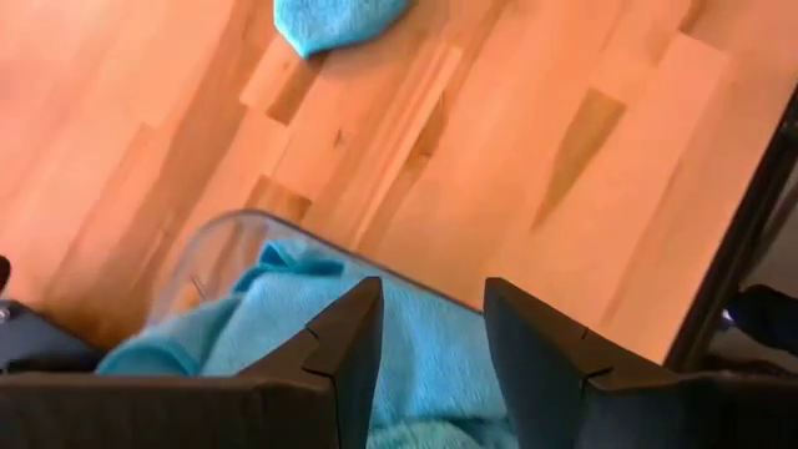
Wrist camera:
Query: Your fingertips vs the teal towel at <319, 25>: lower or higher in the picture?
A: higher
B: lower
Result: B
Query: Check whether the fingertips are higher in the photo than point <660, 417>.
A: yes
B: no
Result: A
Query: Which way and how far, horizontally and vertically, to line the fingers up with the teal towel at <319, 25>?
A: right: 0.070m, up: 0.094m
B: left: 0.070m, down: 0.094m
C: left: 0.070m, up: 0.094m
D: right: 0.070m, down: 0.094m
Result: C
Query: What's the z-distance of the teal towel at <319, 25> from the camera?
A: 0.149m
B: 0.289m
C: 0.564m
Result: B
